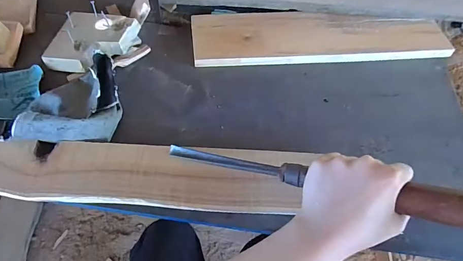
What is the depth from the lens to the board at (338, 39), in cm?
51.2
